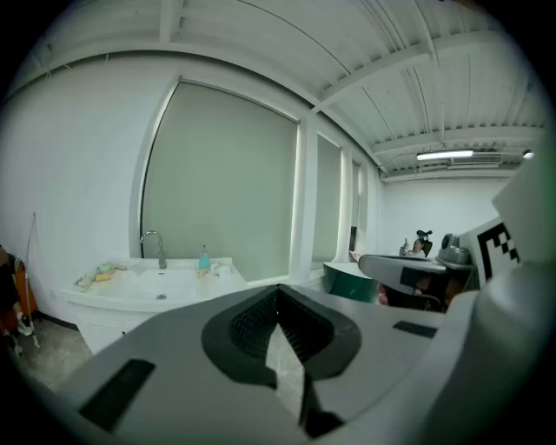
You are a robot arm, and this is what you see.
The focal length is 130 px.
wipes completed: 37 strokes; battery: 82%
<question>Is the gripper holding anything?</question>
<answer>No, the gripper doesn't appear to be holding anything.</answer>
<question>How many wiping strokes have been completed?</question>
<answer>37 wiping strokes have been completed.</answer>
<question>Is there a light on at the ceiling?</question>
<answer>Yes, a long light is glowing on the ceiling at the right.</answer>
<question>Say the depth of the blue pump bottle at (202, 259). Tell me briefly.</question>
<answer>Roughly 0.827 m from the viewpoint.</answer>
<question>farther from camera: the spot at (201, 255) than the spot at (267, 292)? Reply YES or NO.</question>
<answer>YES</answer>
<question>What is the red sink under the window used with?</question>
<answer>The sink is white, not red, and it has a curved metal tap.</answer>
<question>how far the spot at (230, 151) from the blue pump bottle at (202, 259)
Tell me briefly.</question>
<answer>Roughly 0.999 m in a straight line.</answer>
